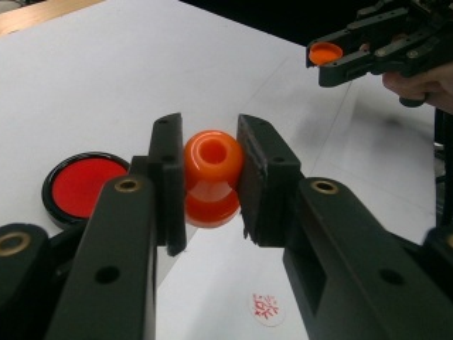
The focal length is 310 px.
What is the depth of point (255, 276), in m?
0.20
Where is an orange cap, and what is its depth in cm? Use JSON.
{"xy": [324, 51], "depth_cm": 27.3}
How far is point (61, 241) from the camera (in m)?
0.07
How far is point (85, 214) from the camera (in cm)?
20.3
